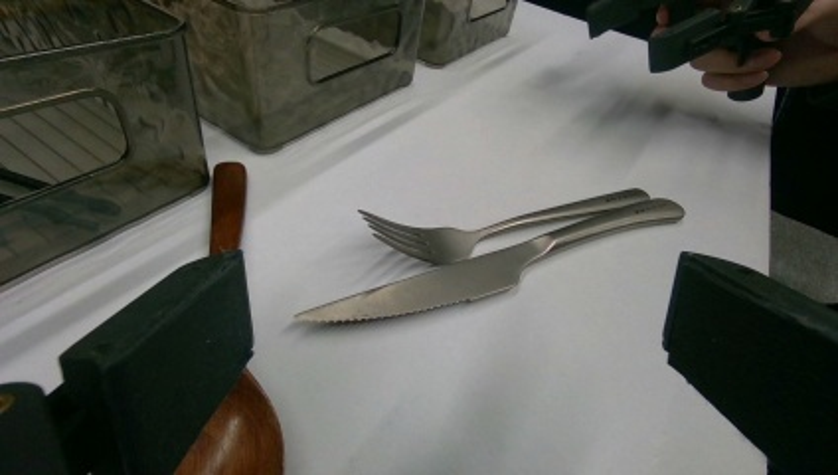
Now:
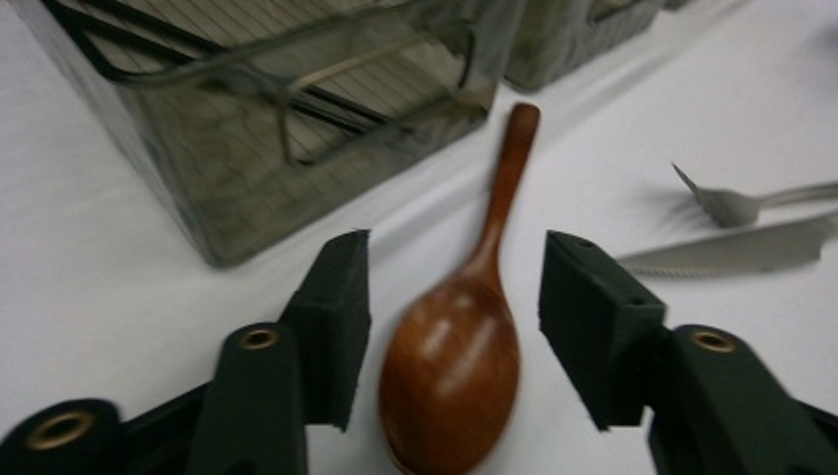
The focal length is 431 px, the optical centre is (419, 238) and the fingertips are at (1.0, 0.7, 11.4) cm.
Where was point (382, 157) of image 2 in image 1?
[50, 235]
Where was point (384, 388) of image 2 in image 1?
out of view
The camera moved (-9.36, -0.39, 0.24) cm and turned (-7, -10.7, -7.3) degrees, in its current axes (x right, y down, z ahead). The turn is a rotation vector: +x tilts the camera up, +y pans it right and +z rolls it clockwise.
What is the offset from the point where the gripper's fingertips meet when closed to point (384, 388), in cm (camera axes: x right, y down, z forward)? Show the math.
Same point in image 1: out of view, so can't triangulate
Estimated depth ≈ 12.1 cm
Right of the camera = (x - centre x) × depth / focal length = (384 - 419) × 12.1 / 431 = -1.0 cm
Down from the camera = (y - centre y) × depth / focal length = (388 - 238) × 12.1 / 431 = 4.2 cm
Offset = (right, down, depth) - fingertips = (-1.0, 4.2, 12.1) - (1.0, 0.7, 11.4) = (-2.0, 3.5, 0.7) cm
Would closing now pinch that exact spot? no
